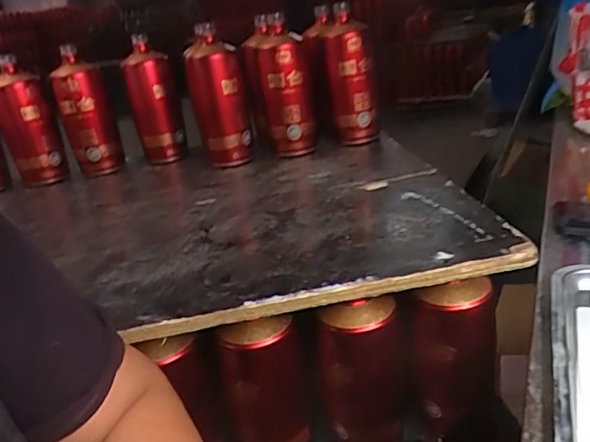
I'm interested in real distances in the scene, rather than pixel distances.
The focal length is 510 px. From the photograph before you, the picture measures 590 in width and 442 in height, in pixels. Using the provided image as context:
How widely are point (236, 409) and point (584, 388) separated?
0.297 m

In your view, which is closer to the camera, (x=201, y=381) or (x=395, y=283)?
(x=395, y=283)

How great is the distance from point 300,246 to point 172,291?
13.3cm

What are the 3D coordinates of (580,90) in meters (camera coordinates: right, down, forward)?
(0.521, -0.238, 0.934)

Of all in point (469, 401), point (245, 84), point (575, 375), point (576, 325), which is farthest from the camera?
point (245, 84)

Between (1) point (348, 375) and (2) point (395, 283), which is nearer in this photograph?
(2) point (395, 283)

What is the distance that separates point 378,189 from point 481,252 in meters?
0.203

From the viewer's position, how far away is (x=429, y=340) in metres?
0.486

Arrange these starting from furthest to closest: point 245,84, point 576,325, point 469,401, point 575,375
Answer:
point 245,84, point 469,401, point 576,325, point 575,375

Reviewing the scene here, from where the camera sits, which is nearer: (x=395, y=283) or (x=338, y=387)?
(x=395, y=283)

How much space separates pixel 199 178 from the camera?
2.885 feet

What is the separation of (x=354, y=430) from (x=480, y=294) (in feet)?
0.655

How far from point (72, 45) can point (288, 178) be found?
44.7 centimetres

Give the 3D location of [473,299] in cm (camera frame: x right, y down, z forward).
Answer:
(16.3, 7.2, 46.8)

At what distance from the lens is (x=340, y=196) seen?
62.4 centimetres

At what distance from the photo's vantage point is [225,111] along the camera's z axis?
31.92 inches

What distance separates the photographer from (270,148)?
2.785 feet

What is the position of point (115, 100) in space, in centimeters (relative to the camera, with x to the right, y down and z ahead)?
(-30.9, -20.6, 87.9)

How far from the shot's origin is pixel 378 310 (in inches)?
18.36

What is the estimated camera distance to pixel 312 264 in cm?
47.0

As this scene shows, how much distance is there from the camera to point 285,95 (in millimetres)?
799

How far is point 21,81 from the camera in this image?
85.5 centimetres

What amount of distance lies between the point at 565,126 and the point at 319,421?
0.790 meters
